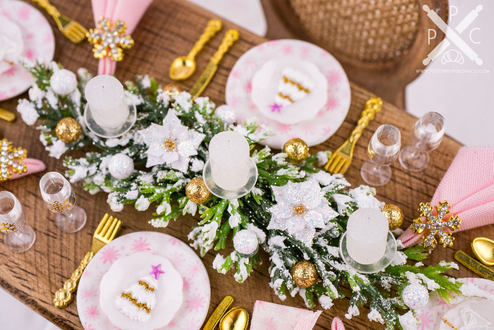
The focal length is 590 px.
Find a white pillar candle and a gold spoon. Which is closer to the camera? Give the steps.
White pillar candle: at (229, 160), depth ~ 10.3 cm
Gold spoon: at (188, 61), depth ~ 13.3 cm
Compare the depths: 10.3 < 13.3
Answer: white pillar candle
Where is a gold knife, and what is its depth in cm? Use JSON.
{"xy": [214, 62], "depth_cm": 13.3}
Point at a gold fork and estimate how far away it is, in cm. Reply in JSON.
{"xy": [95, 246], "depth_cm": 11.7}
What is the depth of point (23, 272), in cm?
11.6
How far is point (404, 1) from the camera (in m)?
0.14
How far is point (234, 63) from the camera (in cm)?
13.5
